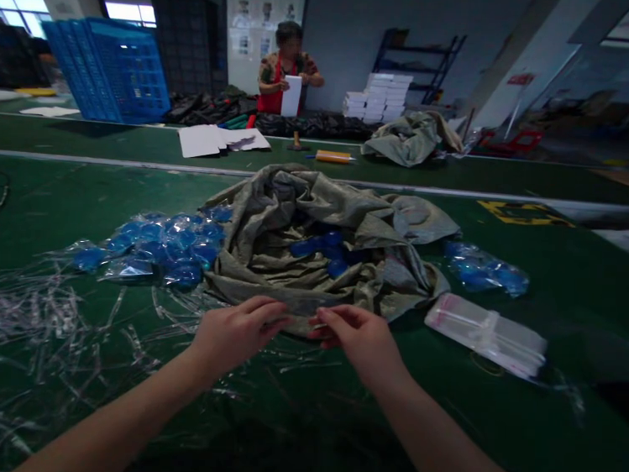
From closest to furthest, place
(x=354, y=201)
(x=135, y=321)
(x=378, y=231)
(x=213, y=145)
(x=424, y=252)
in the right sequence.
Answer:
(x=135, y=321), (x=378, y=231), (x=354, y=201), (x=424, y=252), (x=213, y=145)

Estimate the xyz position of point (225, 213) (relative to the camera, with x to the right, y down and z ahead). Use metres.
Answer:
(-0.232, -0.076, 0.645)

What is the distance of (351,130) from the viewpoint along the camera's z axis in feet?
5.507

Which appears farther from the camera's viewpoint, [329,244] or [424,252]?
[424,252]

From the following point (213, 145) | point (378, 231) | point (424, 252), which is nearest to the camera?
point (378, 231)

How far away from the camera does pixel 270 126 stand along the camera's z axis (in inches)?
58.46

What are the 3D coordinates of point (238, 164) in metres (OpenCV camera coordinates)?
(-0.325, -0.403, 1.073)

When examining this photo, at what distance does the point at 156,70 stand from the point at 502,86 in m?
4.498

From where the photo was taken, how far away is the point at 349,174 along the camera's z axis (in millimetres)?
1310

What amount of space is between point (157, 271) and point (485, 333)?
63.0cm

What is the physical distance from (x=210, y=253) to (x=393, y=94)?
6.896ft

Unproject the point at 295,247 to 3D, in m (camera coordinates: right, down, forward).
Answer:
(-0.049, 0.037, 0.646)

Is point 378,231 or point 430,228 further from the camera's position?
point 430,228

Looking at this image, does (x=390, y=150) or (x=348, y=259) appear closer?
(x=348, y=259)

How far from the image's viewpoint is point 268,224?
2.152 feet

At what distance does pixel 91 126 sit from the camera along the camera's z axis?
49.34 inches

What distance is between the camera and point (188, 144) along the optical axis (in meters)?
1.143

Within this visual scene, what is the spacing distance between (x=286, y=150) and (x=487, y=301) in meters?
1.201

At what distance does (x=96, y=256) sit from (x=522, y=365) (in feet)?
2.725

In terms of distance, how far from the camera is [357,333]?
11.79 inches

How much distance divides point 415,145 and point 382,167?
0.662 feet

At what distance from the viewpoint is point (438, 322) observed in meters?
0.517

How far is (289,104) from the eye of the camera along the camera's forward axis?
1.933 meters
